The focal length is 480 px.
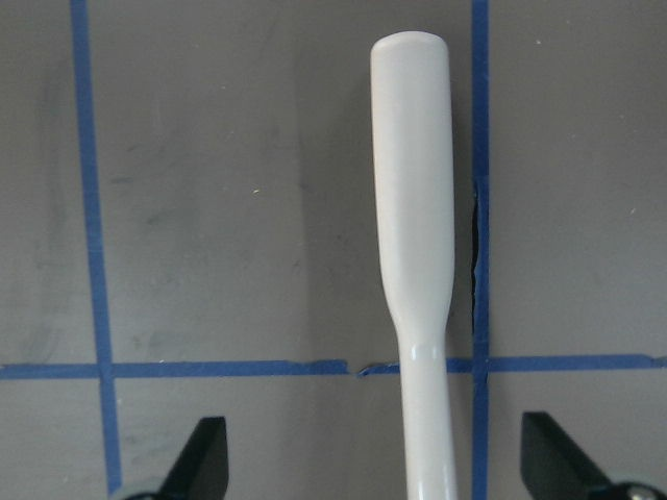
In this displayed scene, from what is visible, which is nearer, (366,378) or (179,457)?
(179,457)

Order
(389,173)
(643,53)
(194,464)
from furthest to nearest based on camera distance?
(643,53) > (389,173) > (194,464)

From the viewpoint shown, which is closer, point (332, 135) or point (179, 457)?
point (179, 457)

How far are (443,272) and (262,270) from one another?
113 millimetres

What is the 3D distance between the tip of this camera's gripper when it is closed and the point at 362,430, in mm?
159

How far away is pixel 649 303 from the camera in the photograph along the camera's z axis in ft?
0.975

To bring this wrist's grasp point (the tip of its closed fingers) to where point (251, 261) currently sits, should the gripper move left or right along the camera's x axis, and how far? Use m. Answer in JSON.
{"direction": "left", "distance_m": 0.063}

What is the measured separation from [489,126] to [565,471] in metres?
0.214

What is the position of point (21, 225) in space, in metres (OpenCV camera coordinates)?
(-0.193, -0.016, 0.297)

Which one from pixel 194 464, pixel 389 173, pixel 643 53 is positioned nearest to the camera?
pixel 194 464

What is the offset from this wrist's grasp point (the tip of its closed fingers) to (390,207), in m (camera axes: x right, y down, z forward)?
(0.015, -0.080, 0.082)

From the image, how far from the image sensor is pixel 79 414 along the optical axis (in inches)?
12.20

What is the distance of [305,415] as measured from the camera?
30.8 cm

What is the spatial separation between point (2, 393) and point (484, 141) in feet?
1.118

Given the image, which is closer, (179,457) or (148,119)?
(179,457)

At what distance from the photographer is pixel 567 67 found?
281 millimetres

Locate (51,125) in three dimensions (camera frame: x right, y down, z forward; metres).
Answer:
(-0.170, -0.076, 0.290)

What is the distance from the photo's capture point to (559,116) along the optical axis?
0.285 meters

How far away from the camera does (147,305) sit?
30.1 centimetres

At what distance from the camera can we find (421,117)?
0.239 m

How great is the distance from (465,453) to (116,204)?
0.269 metres

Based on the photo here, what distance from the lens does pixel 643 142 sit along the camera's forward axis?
11.26 inches

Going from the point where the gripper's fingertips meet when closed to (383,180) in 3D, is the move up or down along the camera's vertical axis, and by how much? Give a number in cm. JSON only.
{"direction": "up", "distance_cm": 9.4}

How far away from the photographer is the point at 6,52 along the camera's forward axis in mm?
285

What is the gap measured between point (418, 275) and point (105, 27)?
0.231 m

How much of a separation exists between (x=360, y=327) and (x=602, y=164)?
0.576 feet

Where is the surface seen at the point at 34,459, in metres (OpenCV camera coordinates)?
(-0.196, 0.136, 0.314)
